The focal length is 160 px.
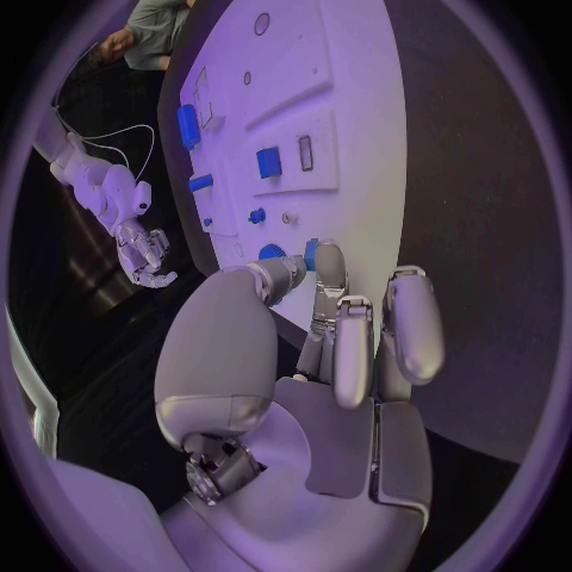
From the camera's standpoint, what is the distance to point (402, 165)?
8.0 cm

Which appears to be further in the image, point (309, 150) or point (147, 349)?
point (147, 349)

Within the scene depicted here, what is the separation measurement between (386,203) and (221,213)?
0.245 metres

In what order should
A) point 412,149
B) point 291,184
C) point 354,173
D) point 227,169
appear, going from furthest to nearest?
point 227,169 > point 291,184 > point 354,173 > point 412,149

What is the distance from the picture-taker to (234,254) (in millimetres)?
302

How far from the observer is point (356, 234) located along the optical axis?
0.125 meters

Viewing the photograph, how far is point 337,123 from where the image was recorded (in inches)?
3.67

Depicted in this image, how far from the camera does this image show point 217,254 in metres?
0.374

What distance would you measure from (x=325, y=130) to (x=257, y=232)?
0.475 feet

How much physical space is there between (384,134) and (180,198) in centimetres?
60.0

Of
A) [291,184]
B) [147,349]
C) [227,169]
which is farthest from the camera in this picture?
[147,349]

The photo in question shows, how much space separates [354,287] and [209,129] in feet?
0.927

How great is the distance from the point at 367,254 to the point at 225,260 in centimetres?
30.3

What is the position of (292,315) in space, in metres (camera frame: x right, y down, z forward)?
(0.007, 0.035, 0.243)

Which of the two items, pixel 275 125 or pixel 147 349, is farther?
pixel 147 349

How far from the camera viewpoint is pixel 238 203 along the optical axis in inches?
8.60

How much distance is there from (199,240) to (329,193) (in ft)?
1.503

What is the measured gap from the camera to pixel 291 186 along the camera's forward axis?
138mm

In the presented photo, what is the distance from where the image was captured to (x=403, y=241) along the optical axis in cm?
10.3

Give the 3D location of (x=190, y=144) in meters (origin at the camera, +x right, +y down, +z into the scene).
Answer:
(-0.173, -0.202, 0.210)

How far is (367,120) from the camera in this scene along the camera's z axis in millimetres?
80

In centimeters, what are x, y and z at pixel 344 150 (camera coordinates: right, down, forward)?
(4.4, -8.3, 10.1)

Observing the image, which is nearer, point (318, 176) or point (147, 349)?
point (318, 176)
